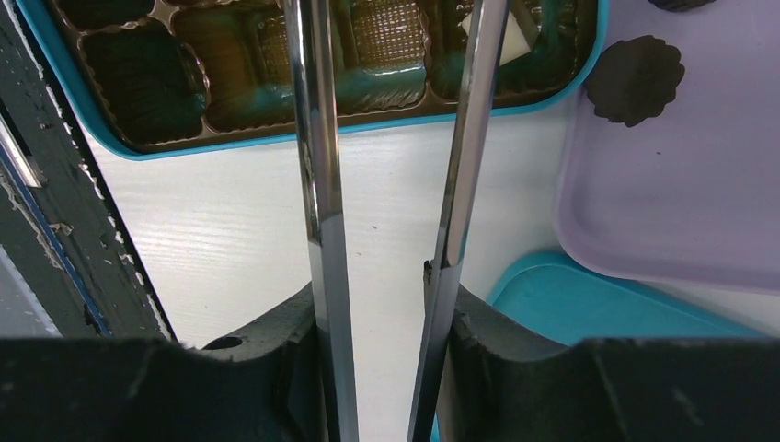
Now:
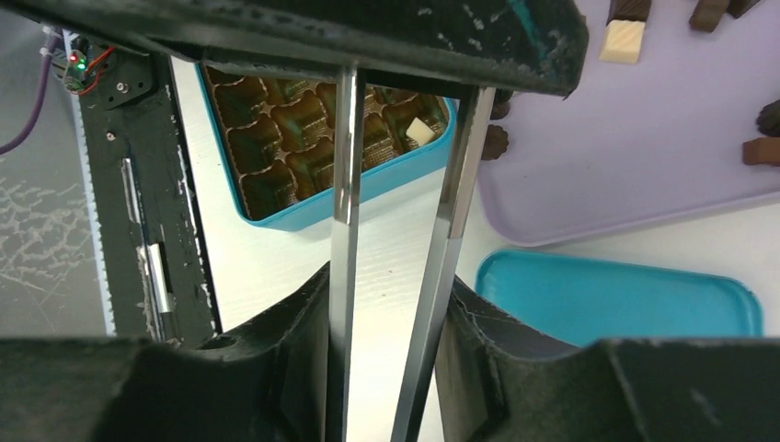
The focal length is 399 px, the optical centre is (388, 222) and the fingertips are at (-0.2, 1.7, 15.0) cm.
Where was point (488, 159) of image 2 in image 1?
[617, 123]
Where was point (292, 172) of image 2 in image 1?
[192, 46]
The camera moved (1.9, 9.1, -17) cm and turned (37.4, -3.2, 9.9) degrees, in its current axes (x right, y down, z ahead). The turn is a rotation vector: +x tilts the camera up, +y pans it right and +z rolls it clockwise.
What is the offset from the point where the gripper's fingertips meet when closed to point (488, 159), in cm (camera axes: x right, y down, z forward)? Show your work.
In image 1: (617, 123)
Lens distortion: small
Without the rotation = (617, 123) rotated by (-37.4, 3.2, -9.9) degrees = (656, 350)
Parallax in y = 350 - 159 = 191 px
Pixels from centre = 350 - 222 = 128 px
Depth = (focal length * move down - pixels from centre * move ahead) / parallax = (399 * 9.1 - 128 * (-17)) / 191 = (3630.9 - (-2176)) / 191 = 5806.9 / 191 = 30.4 cm
Right of the camera = (x - centre x) * depth / focal length = (488 - 388) * 30.4 / 399 = 7.6 cm
Down from the camera = (y - centre y) * depth / focal length = (159 - 222) * 30.4 / 399 = -4.8 cm
From the fingertips = (right, down, depth) - fingertips = (7.6, -4.8, 30.4) - (-0.2, 1.7, 15.0) = (7.8, -6.5, 15.4) cm
Between the fingers? no
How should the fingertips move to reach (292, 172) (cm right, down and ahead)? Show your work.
In image 1: (192, 46)
Lens distortion: small
Without the rotation = (192, 46) rotated by (-37.4, 3.2, -9.9) degrees = (222, 351)
Parallax in y = 351 - 172 = 179 px
Pixels from centre = 351 - 222 = 129 px
Depth = (focal length * move down - pixels from centre * move ahead) / parallax = (399 * 9.1 - 129 * (-17)) / 179 = (3630.9 - (-2193)) / 179 = 5823.9 / 179 = 32.5 cm
Right of the camera = (x - centre x) * depth / focal length = (292 - 388) * 32.5 / 399 = -7.8 cm
Down from the camera = (y - centre y) * depth / focal length = (172 - 222) * 32.5 / 399 = -4.1 cm
From the fingertips = (right, down, depth) - fingertips = (-7.8, -4.1, 32.5) - (-0.2, 1.7, 15.0) = (-7.6, -5.8, 17.5) cm
Between the fingers? no
